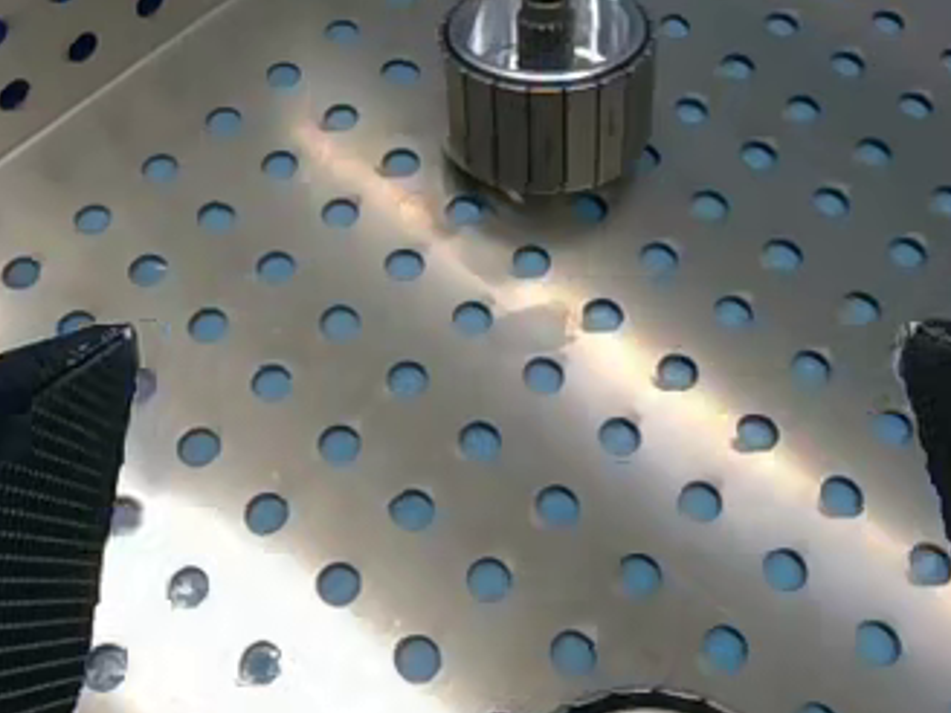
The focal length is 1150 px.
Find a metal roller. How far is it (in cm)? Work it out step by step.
Position in the image: (549, 56)
Opposite edges: (447, 86), (650, 86)
Apparent span = 650 − 447 = 203 px
Actual span ≈ 3.6 cm
Depth = focal length × actual span / apparent span = 1150 × 3.6 / 203 = 20.4 cm
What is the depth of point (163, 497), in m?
0.186
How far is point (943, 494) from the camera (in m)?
0.097
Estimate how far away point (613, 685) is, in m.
0.170
